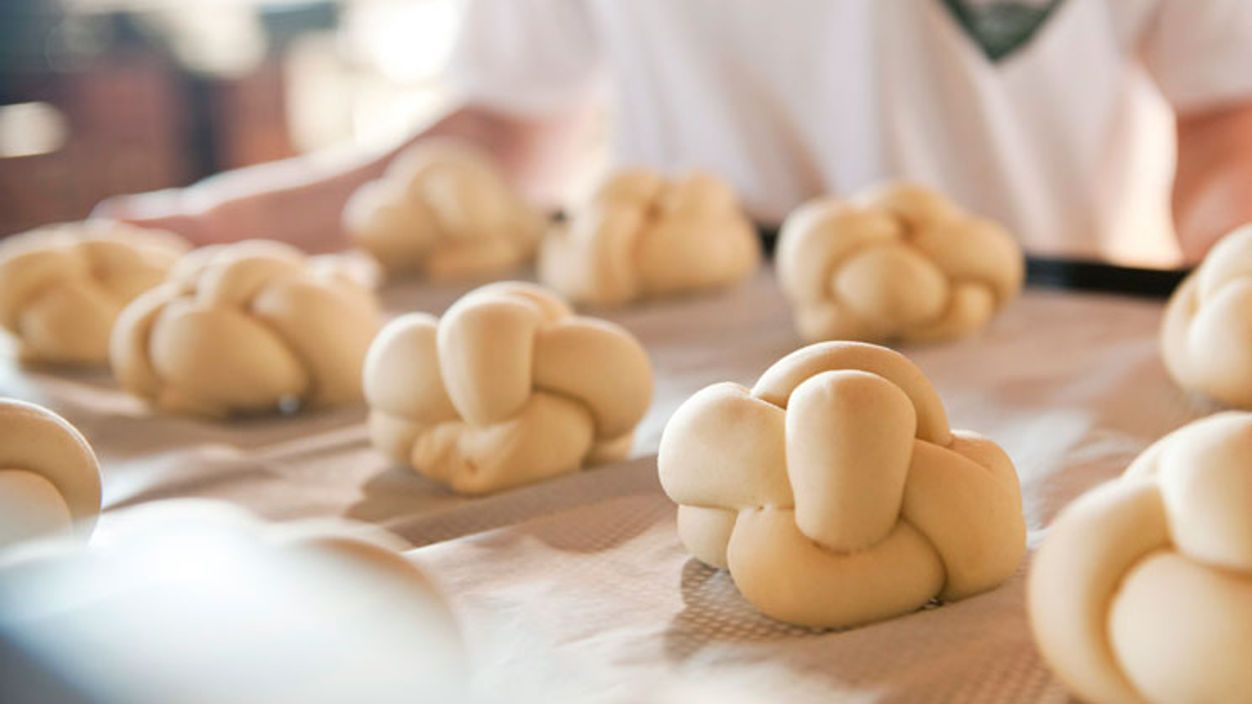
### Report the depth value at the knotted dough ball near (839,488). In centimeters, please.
around 60.0 cm

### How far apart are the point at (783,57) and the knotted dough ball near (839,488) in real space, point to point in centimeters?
around 49.7 cm

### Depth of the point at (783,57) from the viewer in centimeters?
around 106.7 cm

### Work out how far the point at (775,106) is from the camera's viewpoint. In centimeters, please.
around 108.1 cm

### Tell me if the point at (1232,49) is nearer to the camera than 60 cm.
no

